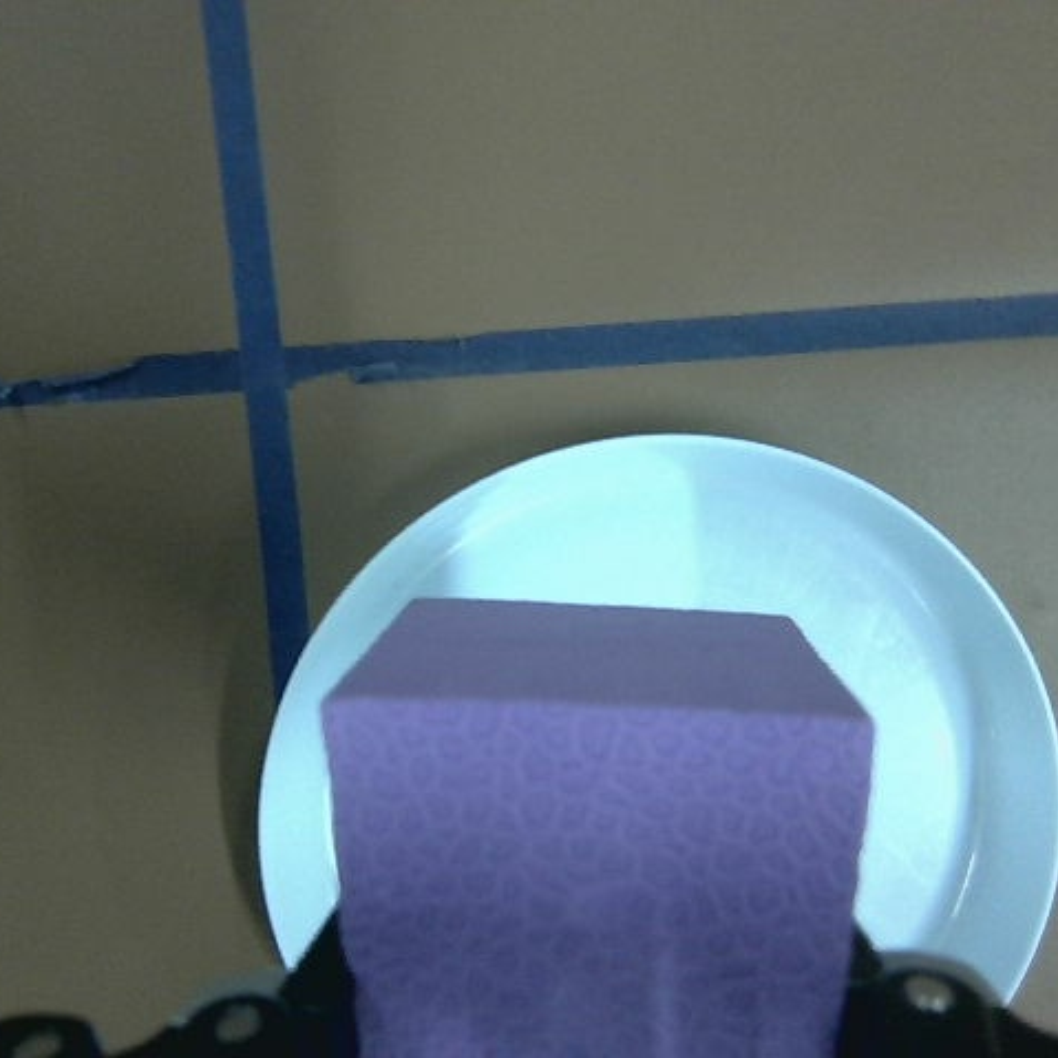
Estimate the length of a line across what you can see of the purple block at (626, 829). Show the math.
Real size ≈ 5.7 cm
Endpoints: (334, 829), (862, 829)
Apparent size = 862 − 334 = 528 px
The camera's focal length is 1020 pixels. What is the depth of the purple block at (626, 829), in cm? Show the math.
Depth = focal length × real size / apparent size = 1020 × 5.7 / 528 = 11.0 cm
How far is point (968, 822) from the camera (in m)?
0.256
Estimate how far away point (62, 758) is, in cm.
25.5
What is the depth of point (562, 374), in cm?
24.5
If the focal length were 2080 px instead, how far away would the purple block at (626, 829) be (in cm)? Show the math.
Depth = focal length × real size / apparent size = 2080 × 5.7 / 528 = 22.5 cm
